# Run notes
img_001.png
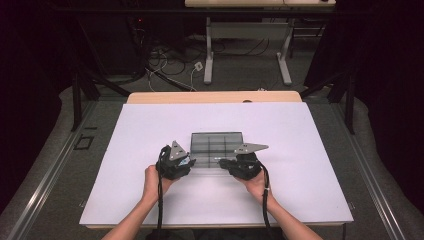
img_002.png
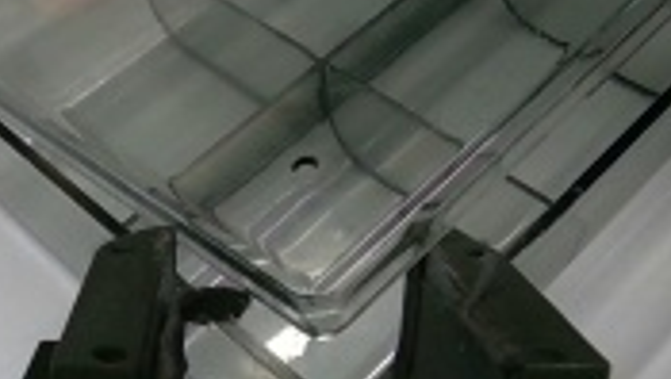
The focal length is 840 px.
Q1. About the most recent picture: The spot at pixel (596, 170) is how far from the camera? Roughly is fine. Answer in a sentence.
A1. The spot at pixel (596, 170) appears at a camera distance of 121 mm.

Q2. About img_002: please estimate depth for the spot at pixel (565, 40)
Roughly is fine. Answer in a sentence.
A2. From the look of it, the spot at pixel (565, 40) is 211 mm from the camera.

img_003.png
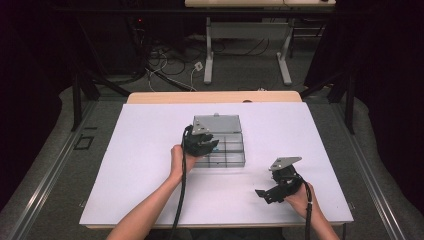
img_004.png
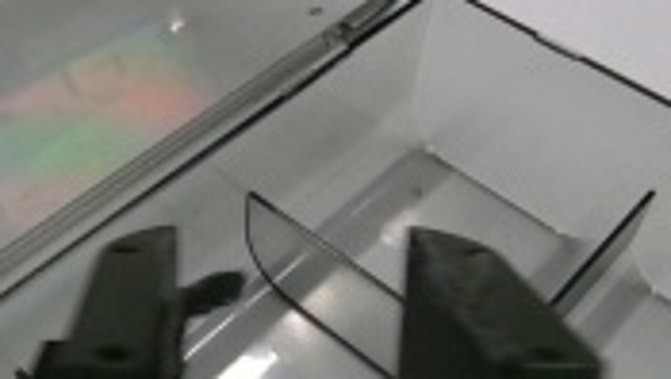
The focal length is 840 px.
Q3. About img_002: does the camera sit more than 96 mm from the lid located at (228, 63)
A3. yes

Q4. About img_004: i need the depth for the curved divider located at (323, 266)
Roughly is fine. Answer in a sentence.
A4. The distance from the camera to the curved divider located at (323, 266) is 164 mm.

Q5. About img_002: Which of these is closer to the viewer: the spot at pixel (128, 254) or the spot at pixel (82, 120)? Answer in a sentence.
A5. The nearer to the camera, of the spot at pixel (128, 254) and the spot at pixel (82, 120), is the spot at pixel (128, 254).

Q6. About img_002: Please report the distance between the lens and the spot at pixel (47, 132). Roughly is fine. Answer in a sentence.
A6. Looking through the camera, the spot at pixel (47, 132) is about 128 mm away.

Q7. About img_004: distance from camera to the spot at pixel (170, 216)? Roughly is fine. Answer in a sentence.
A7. The range from the camera to the spot at pixel (170, 216) is 153 mm.

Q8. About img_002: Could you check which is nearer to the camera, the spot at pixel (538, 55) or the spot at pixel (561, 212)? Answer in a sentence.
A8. In the comparison between the spot at pixel (538, 55) and the spot at pixel (561, 212), the closer to the camera is the spot at pixel (561, 212).

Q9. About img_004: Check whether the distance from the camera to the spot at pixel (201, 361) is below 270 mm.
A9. yes

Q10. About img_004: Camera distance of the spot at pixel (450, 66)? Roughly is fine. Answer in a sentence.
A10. The spot at pixel (450, 66) is at a depth of 200 mm.

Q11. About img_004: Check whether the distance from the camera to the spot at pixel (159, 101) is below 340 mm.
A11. yes

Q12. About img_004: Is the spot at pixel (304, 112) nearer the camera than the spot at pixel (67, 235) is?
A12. no

